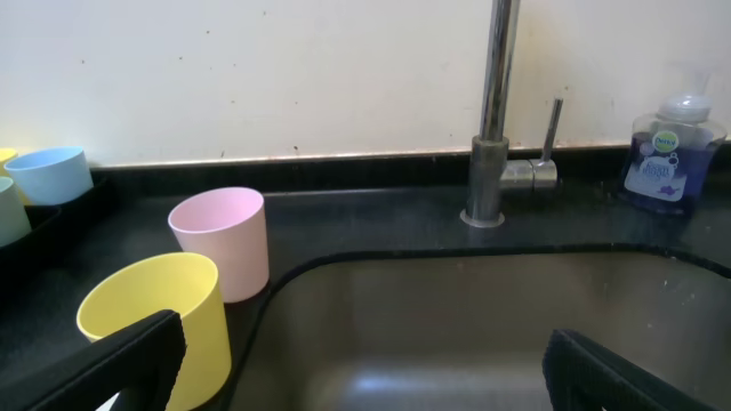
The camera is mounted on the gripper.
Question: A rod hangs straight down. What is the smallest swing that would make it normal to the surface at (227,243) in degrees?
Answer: 85

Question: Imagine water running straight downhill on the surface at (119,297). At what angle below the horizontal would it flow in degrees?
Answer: 78

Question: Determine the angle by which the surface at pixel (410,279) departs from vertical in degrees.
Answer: 5

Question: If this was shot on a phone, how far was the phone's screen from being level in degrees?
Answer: 59

